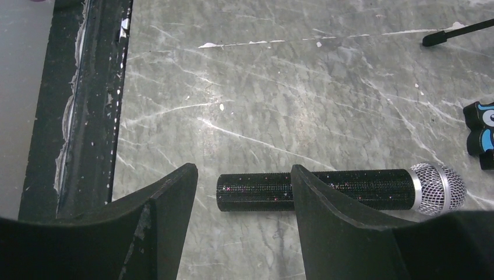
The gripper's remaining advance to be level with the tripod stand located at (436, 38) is 7 in.
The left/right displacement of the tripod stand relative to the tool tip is 8 in right.
